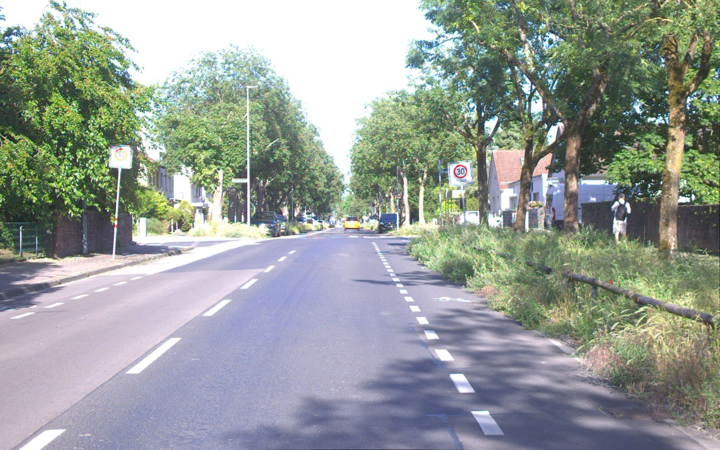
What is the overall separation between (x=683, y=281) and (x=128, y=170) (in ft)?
93.8

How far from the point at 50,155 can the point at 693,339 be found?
95.3 ft

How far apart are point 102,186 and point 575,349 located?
27882 mm

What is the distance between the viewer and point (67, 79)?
3666cm

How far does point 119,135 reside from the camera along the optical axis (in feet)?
125

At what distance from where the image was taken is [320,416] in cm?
891

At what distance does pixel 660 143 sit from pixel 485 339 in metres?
31.3

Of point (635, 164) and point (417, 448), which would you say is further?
point (635, 164)

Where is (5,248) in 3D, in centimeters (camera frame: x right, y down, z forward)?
(-883, 68, 3224)

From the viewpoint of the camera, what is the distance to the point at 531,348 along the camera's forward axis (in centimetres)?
1371

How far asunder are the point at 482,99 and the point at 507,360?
114 feet

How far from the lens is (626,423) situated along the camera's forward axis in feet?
29.0

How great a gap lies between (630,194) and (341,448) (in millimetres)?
42452

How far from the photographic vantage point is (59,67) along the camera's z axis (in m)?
36.8

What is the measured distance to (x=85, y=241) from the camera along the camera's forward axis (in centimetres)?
4096

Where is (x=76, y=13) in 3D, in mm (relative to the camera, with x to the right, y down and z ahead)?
(-8336, -6096, 38050)

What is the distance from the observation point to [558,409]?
9362mm

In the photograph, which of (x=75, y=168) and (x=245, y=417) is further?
(x=75, y=168)

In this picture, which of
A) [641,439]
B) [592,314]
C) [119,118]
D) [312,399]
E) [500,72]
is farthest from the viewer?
[500,72]

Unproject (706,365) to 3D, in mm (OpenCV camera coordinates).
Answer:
(2590, 1071, 9533)

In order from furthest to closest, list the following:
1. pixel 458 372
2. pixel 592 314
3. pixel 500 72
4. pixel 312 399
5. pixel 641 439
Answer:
pixel 500 72 > pixel 592 314 > pixel 458 372 > pixel 312 399 > pixel 641 439

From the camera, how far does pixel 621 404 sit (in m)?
10.0

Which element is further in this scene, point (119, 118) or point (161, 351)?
point (119, 118)
